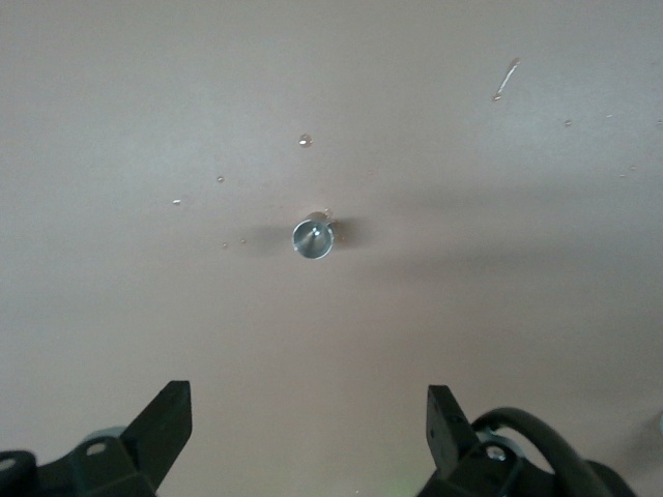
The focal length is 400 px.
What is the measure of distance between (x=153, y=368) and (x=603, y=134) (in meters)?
0.764

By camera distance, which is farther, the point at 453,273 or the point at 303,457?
the point at 303,457

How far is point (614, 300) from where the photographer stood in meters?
0.615

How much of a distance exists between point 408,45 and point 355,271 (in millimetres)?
325

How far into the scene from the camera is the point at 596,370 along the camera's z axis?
0.638 metres

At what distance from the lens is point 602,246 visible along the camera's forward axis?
598 millimetres

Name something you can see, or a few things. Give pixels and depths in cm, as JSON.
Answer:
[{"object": "metal cup", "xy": [312, 237], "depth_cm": 49.0}]

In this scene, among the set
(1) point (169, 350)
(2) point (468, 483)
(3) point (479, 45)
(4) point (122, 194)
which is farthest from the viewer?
(1) point (169, 350)

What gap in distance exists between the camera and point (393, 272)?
608 millimetres

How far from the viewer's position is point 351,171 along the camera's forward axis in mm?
578

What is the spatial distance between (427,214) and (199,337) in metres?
0.399

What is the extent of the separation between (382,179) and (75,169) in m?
0.448

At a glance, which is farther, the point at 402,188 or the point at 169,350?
the point at 169,350

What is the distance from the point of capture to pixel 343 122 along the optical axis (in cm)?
56.4

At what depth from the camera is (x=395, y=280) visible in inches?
24.02

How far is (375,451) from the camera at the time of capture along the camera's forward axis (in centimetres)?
67.0

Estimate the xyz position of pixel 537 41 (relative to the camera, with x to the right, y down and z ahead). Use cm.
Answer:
(27.5, -28.7, 54.0)

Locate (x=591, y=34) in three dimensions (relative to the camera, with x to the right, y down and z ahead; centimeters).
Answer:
(34.6, -29.5, 53.8)
